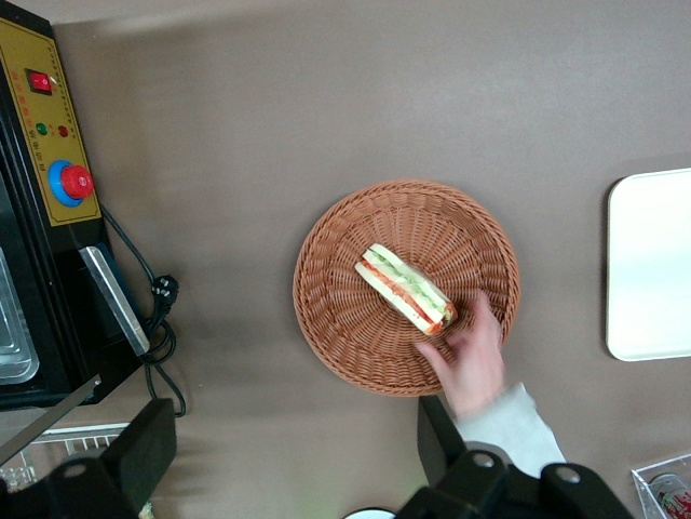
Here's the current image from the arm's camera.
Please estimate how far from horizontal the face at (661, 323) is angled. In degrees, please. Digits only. 1
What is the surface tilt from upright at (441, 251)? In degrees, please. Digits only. 88
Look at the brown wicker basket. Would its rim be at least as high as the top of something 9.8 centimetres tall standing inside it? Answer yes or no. no
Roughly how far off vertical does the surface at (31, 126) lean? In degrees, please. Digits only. 6
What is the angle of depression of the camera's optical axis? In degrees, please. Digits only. 78
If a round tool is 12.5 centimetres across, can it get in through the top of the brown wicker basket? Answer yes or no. yes
